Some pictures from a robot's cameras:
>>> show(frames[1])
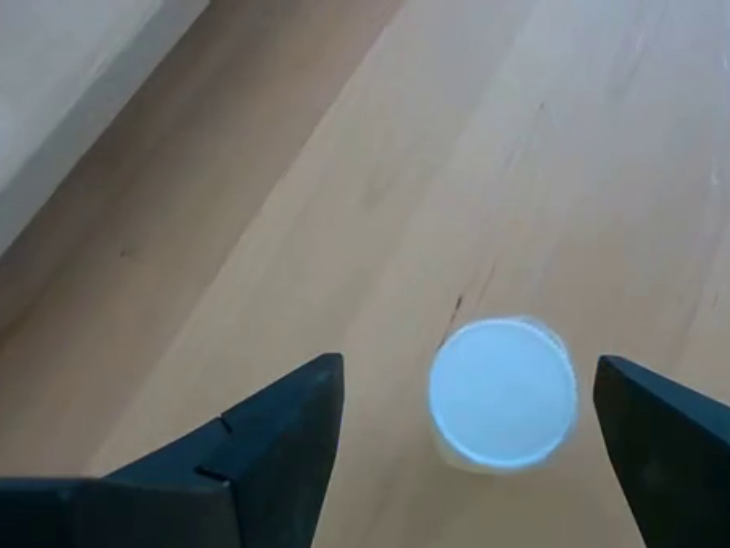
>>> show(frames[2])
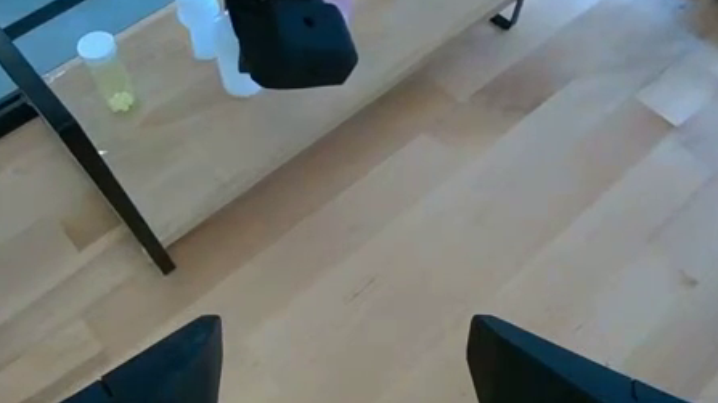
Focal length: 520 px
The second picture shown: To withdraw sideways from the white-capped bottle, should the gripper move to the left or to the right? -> right
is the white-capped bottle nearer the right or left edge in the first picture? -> right
